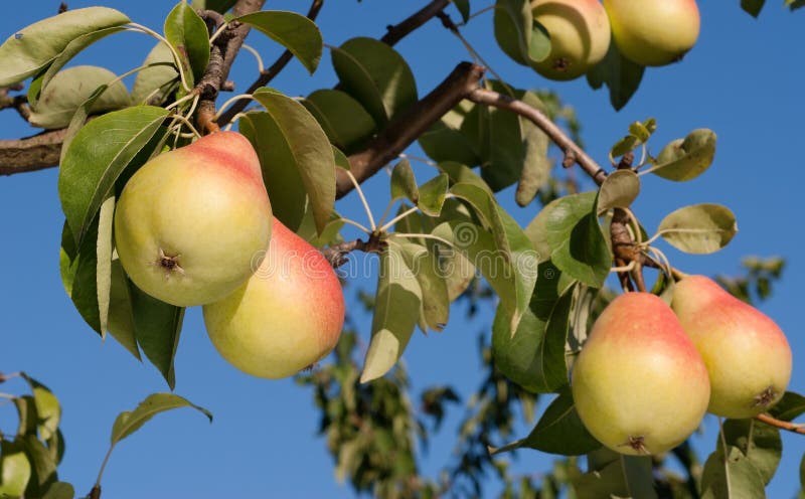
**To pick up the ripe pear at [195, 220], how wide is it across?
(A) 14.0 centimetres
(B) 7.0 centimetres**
(B)

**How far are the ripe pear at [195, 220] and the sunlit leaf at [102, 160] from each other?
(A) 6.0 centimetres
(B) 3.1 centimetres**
(A)

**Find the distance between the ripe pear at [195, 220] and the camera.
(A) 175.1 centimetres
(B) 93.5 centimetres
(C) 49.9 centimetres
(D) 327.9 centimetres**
(C)

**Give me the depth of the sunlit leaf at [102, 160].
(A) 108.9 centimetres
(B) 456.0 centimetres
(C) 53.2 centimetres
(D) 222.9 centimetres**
(C)

